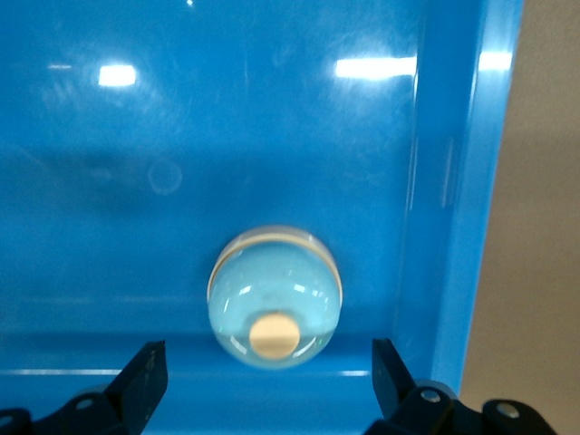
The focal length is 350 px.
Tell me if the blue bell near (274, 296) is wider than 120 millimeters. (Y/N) N
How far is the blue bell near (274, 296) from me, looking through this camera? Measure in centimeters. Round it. 14 centimeters
